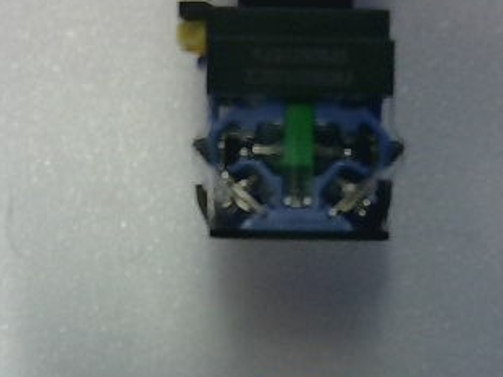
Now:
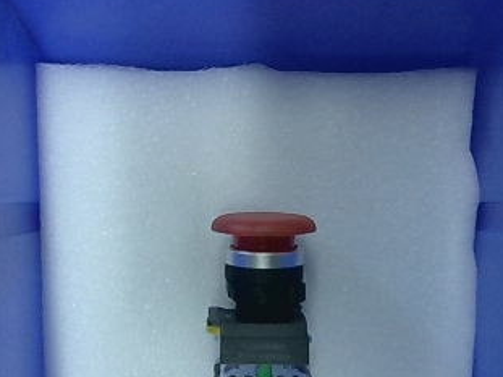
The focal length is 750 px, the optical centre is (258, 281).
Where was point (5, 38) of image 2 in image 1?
out of view
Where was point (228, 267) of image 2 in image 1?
out of view
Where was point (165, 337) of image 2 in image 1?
[105, 97]
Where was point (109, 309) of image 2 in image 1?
out of view
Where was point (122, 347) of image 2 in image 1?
[23, 116]
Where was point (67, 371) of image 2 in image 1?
out of view
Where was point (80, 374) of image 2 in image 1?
out of view
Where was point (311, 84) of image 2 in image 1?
out of view
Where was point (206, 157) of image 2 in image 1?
out of view
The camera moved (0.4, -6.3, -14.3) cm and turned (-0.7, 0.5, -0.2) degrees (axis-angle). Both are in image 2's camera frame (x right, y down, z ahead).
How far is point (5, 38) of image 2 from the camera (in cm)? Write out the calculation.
Same point in image 1: out of view, so can't triangulate
Depth by eye: about 25.3 cm
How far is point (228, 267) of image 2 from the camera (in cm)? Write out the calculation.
Same point in image 1: out of view, so can't triangulate
Depth by eye: about 27.2 cm
